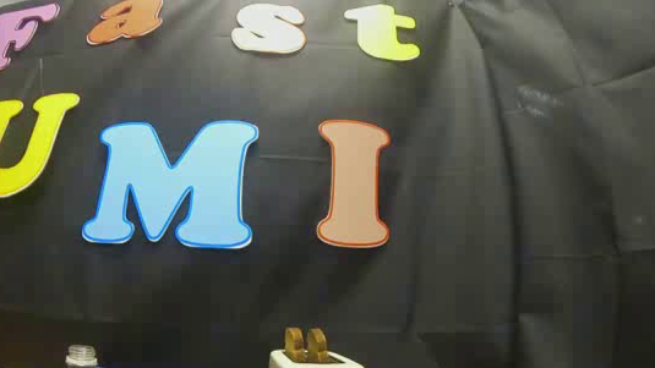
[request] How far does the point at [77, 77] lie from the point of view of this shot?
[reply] The point at [77, 77] sits about 0.797 metres away.
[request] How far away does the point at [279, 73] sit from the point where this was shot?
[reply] 0.918 metres.
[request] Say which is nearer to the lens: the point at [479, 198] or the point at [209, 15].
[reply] Going with the point at [479, 198].
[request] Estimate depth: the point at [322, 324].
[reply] Close to 0.705 metres.
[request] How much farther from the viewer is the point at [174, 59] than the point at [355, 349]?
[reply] 0.187 metres behind.
